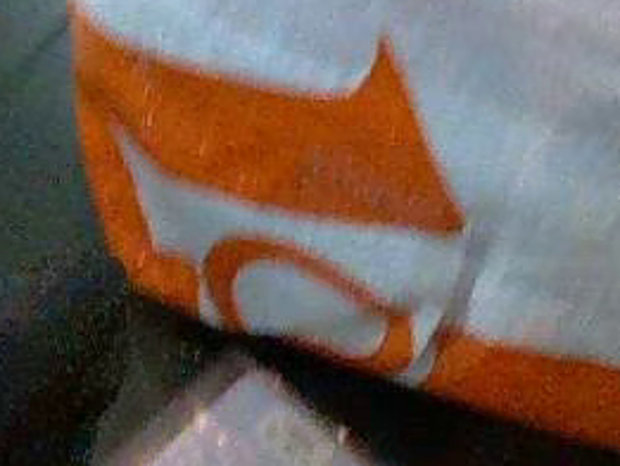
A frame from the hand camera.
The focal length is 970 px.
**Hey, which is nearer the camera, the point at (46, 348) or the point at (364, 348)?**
the point at (46, 348)

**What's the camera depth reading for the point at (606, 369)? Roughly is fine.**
about 19cm

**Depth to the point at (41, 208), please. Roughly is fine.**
about 29cm

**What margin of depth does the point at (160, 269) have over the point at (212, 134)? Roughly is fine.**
about 5cm

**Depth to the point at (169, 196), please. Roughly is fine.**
about 23cm

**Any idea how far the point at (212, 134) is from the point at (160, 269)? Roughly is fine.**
about 6cm

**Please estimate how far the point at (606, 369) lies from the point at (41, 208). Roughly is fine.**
about 17cm

